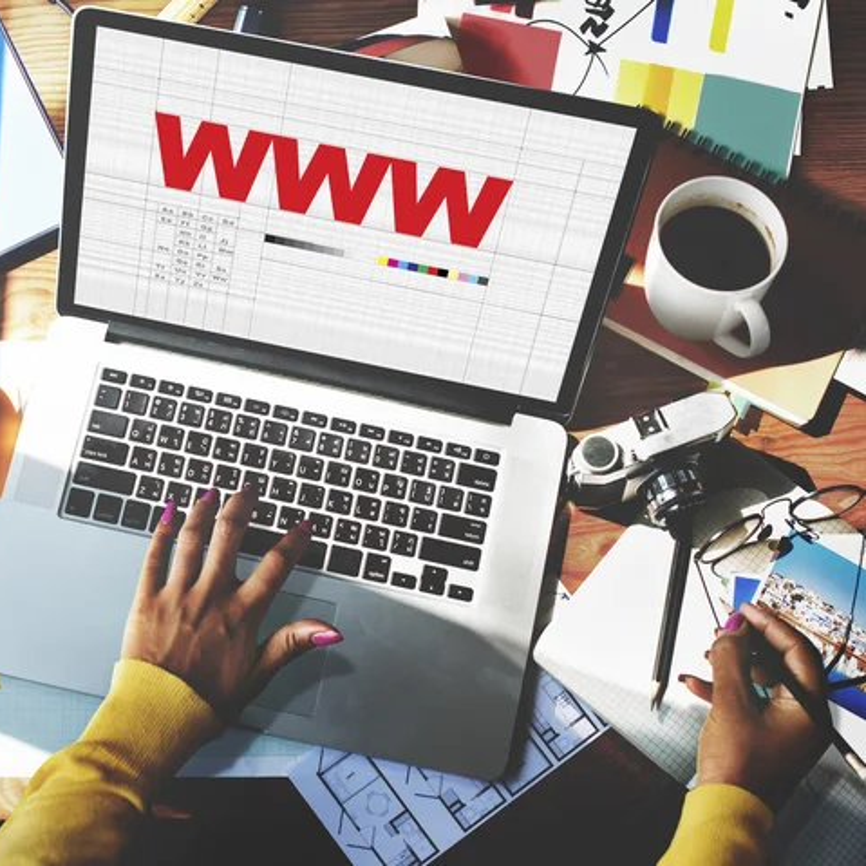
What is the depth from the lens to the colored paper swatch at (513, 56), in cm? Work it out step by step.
Edge pixels: (451, 33), (558, 54)
Actual size parallel to the image plane ~ 11.0 cm
Size in pixels = sqrt((558 - 451)**2 + (54 - 33)**2) = 109 px
Focal length ~ 950 px
Depth = focal length * actual size / size in pixels = 950 * 11.0 / 109 = 95.9 cm
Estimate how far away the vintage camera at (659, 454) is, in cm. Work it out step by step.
Edge pixels: (565, 489), (736, 421)
Actual size parallel to the image plane ~ 16.6 cm
Size in pixels = sqrt((736 - 565)**2 + (489 - 421)**2) = 184 px
Depth = focal length * actual size / size in pixels = 950 * 16.6 / 184 = 85.7 cm
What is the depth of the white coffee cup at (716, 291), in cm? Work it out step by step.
Edge pixels: (729, 176), (729, 354)
Actual size parallel to the image plane ~ 15.9 cm
Size in pixels = 354 - 176 = 178 px
Depth = focal length * actual size / size in pixels = 950 * 15.9 / 178 = 84.9 cm
